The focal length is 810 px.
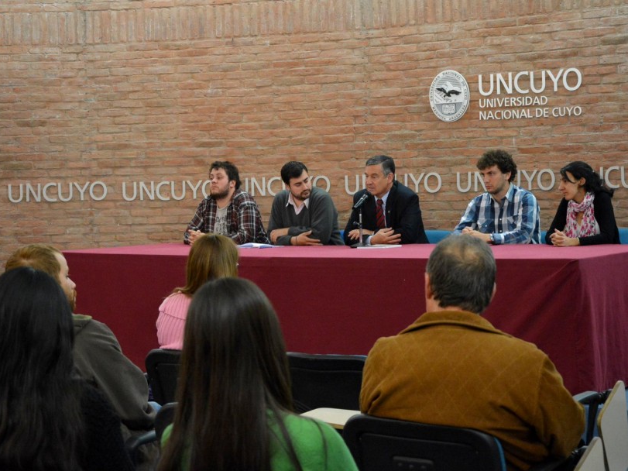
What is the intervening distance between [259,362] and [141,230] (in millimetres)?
6446

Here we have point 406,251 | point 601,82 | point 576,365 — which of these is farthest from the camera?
point 601,82

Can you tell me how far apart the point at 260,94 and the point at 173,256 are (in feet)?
10.1

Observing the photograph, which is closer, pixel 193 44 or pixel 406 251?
pixel 406 251

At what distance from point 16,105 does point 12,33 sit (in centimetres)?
68

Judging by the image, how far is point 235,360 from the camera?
131 cm

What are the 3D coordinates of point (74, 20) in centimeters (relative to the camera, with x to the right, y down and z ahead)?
(-226, -203, 759)

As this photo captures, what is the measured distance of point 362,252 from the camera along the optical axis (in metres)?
4.38

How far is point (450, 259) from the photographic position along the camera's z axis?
6.99 ft

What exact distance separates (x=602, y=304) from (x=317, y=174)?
3.92 meters

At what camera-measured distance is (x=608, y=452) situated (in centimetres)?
212

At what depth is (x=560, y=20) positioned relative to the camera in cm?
656

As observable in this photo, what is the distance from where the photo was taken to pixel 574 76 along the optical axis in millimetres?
6533

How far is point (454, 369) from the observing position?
1887mm

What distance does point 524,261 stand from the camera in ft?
11.7

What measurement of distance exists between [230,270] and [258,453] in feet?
5.86

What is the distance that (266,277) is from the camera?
432 centimetres

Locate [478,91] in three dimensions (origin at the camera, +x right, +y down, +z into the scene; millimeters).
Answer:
(1375, -1203, 6800)

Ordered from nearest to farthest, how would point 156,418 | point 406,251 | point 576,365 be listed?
point 156,418 < point 576,365 < point 406,251

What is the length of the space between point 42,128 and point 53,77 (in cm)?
49

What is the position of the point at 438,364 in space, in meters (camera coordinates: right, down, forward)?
(0.29, 0.30, 1.90)

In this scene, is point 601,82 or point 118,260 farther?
point 601,82
